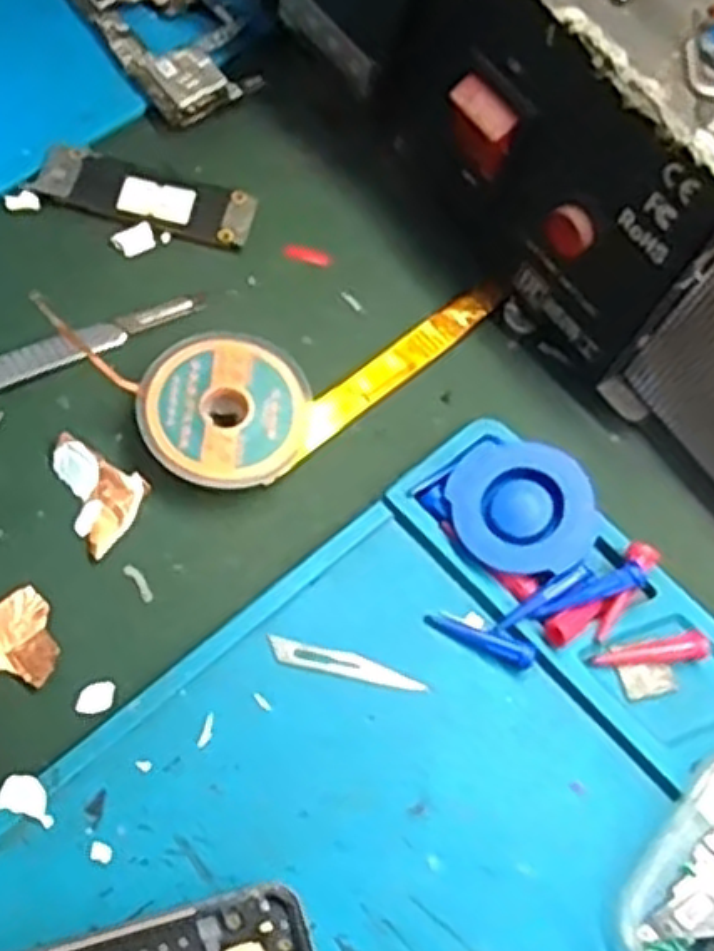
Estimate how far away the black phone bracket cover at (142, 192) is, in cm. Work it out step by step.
Opposite edges: (39, 170), (251, 227)
True span ≈ 6.5 cm
Span in pixels = √((251 - 39)² + (227 - 170)²) = 220 px
Focal length ≈ 1040 px
Depth = focal length · true span / span in pixels = 1040 · 6.5 / 220 = 30.7 cm
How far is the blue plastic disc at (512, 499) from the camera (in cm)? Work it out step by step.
Opposite edges: (446, 507), (598, 507)
True span ≈ 3.9 cm
Span in pixels = 598 - 446 = 152 px
Depth = focal length · true span / span in pixels = 1040 · 3.9 / 152 = 26.7 cm
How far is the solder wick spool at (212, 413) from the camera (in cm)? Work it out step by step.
Opposite edges: (135, 410), (311, 410)
True span ≈ 4.8 cm
Span in pixels = 311 - 135 = 176 px
Depth = focal length · true span / span in pixels = 1040 · 4.8 / 176 = 28.4 cm
